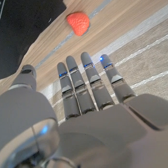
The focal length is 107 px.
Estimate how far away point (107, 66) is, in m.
0.137
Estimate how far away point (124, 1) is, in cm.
26.4
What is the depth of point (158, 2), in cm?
33.6
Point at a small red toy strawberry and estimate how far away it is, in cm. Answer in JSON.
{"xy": [78, 23], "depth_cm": 22.6}
